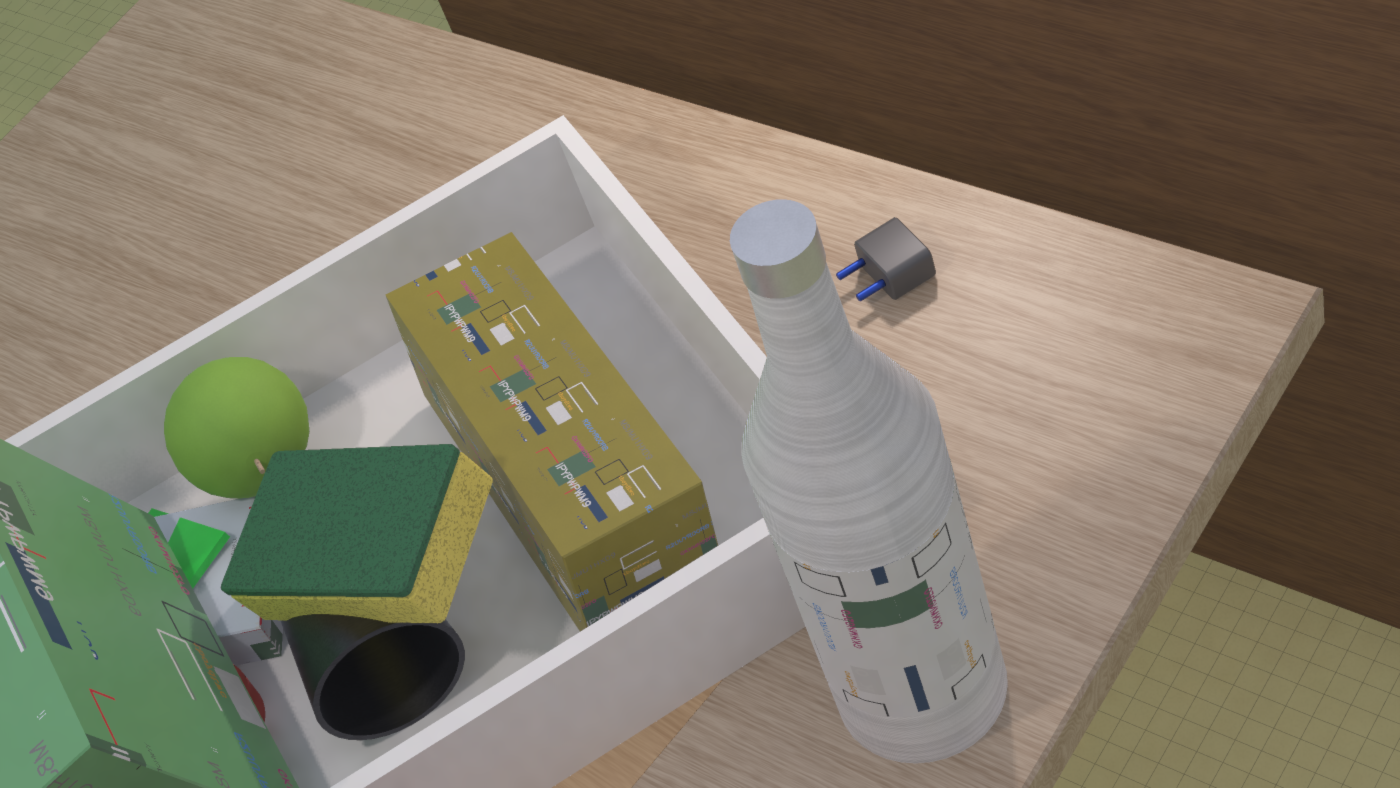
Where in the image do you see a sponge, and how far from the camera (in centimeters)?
(359, 533), 96.4 centimeters

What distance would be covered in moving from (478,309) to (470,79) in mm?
279

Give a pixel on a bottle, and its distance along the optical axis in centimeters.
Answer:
(863, 508), 80.4 centimeters

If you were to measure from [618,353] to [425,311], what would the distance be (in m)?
0.11

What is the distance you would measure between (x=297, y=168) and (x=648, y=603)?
46.6 cm

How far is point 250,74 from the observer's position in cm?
135.5

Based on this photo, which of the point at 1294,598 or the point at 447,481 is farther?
the point at 1294,598

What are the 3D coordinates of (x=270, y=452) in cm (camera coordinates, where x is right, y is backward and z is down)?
(-20.9, -107.1, 2.9)

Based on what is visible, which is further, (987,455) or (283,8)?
(283,8)

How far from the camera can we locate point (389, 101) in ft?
4.29

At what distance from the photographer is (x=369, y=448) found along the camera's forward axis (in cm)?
99.1

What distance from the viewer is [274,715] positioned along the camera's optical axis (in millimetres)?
1043

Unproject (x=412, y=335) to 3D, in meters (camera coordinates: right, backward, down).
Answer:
(-0.139, -1.060, -0.028)

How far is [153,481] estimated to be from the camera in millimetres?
1152

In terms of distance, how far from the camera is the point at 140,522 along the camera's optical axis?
3.463 ft

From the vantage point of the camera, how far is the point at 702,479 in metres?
1.07

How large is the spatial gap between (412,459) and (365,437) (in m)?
0.17

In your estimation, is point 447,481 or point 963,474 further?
point 963,474

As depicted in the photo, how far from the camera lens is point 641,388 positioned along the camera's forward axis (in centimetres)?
111.3
